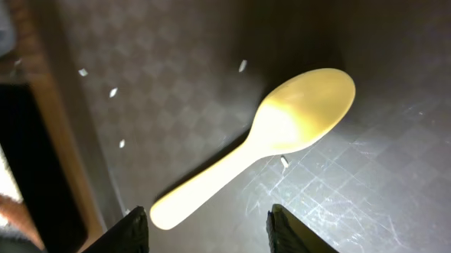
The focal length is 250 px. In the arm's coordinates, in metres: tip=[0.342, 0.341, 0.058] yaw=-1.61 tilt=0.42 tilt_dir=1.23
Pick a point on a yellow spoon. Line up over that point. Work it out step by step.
Yellow spoon: pixel (303, 108)
Going straight down, the gripper lands at: (243, 167)
Offset right in the picture: about 0.029 m
Offset up in the picture: about 0.038 m
Picture right, in the arm's axes = (cos(yaw), sin(yaw)) = (cos(-1.61), sin(-1.61)) = (-0.039, -0.999)
Picture up, in the arm's axes = (-sin(yaw), cos(yaw)) = (0.999, -0.039)
Move = offset right * picture right + offset up * picture up = 0.029 * (-0.039, -0.999) + 0.038 * (0.999, -0.039) = (0.037, -0.030) m
New position = tip + move = (0.342, 0.341) + (0.037, -0.030) = (0.379, 0.311) m
Length of the move = sqrt(0.037^2 + (-0.030)^2) = 0.048 m
Lined up before the move (within 0.02 m)? 0.048 >= 0.02, so no
